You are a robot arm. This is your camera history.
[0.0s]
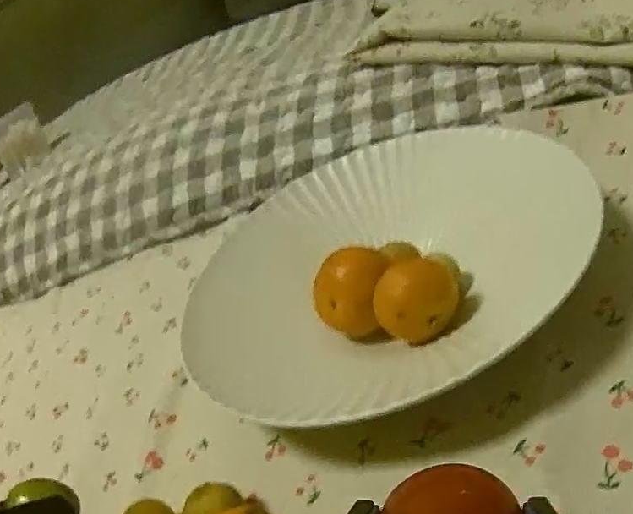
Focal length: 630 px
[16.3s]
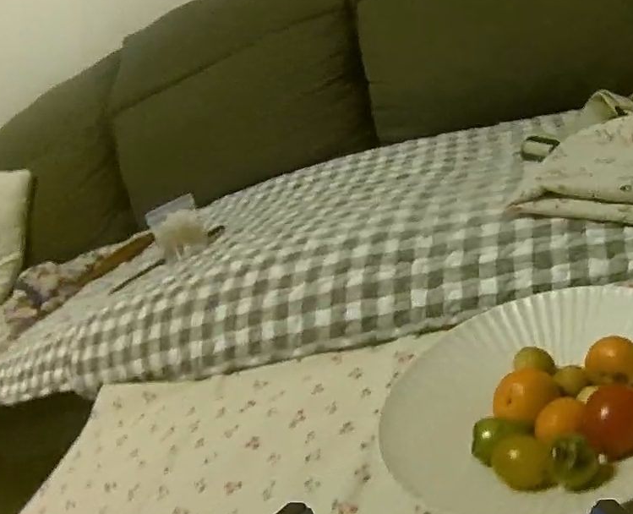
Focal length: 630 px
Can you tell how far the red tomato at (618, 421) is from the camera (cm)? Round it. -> 28
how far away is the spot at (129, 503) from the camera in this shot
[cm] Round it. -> 50
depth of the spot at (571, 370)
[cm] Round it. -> 36
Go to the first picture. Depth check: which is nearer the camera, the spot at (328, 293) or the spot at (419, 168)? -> spot at (328, 293)
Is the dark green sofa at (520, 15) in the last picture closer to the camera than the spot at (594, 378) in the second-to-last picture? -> no
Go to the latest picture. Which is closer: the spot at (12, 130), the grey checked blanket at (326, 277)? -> grey checked blanket at (326, 277)
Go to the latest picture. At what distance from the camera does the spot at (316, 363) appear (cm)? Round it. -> 57
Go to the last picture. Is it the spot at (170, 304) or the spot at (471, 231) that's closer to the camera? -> spot at (471, 231)
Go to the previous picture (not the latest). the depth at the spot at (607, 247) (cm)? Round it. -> 28
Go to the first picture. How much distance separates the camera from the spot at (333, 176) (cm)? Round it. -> 39
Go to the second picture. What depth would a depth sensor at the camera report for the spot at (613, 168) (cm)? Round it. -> 53
